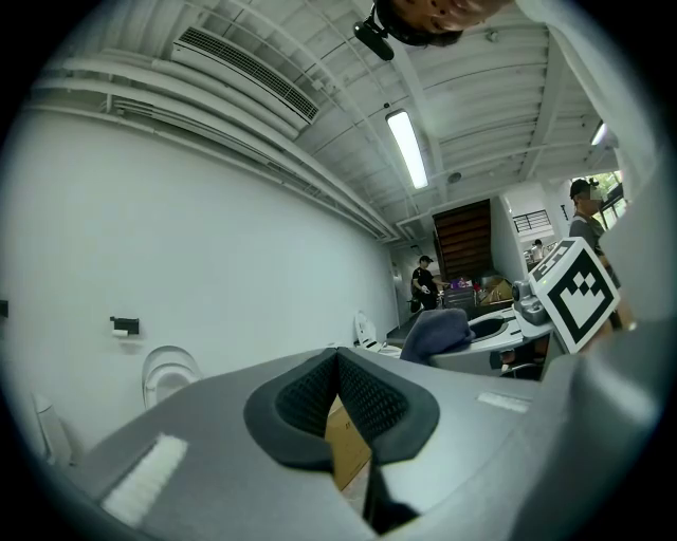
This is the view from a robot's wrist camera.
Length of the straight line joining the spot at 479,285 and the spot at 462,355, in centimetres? 339.3 cm
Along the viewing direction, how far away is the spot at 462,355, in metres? 0.110 m
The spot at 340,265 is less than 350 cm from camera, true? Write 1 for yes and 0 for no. 1
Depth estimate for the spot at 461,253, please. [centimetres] 329.3 cm
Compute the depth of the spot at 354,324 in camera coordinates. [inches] 86.9 in
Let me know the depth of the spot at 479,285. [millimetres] 2387 mm
